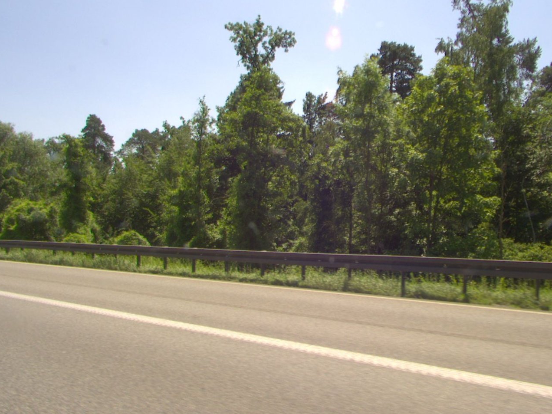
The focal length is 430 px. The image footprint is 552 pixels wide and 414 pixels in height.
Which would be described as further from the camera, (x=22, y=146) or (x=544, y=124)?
(x=22, y=146)

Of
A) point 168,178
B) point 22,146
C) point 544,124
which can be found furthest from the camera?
point 22,146

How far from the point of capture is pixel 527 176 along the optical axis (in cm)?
2506

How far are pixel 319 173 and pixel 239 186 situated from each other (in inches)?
207

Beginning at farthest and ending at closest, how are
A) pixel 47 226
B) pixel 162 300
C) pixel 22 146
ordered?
pixel 22 146 > pixel 47 226 > pixel 162 300

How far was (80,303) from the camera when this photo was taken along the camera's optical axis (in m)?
8.32

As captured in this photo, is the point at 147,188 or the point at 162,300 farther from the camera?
the point at 147,188

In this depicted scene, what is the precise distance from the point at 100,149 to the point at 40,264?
194 ft

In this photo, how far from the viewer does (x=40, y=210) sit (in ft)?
122

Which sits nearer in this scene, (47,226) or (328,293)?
(328,293)

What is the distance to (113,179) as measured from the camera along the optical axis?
5101 cm

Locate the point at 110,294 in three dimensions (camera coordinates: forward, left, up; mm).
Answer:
(9276, 3434, -1776)

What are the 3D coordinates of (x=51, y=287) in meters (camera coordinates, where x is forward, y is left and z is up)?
(10.48, 5.21, -1.81)

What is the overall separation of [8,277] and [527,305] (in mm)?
13028

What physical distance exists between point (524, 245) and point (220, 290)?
67.0ft

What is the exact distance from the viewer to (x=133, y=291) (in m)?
9.54

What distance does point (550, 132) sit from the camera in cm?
2363

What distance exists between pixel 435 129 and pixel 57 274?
15149mm

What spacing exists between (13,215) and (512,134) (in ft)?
130

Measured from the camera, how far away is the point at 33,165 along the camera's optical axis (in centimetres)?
5245

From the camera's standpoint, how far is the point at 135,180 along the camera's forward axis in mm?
45404

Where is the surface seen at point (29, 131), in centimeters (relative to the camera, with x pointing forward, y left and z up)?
(5116, 2748, 815)

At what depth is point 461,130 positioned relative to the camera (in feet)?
59.2
